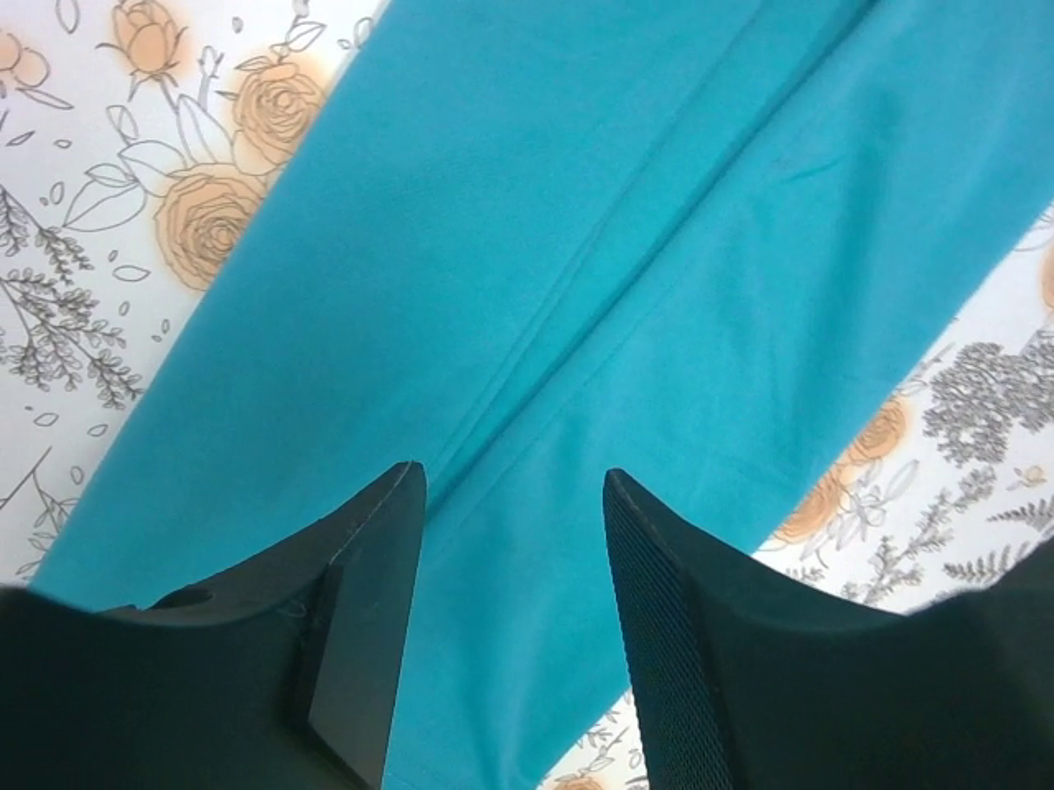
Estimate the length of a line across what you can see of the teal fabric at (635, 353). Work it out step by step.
Real span ≈ 22.6 cm
Edges: (305, 145), (820, 470)
Apparent span = √((820 − 305)² + (470 − 145)²) = 609 px
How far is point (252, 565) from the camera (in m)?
0.09
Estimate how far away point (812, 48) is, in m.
0.21
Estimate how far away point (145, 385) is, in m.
0.21
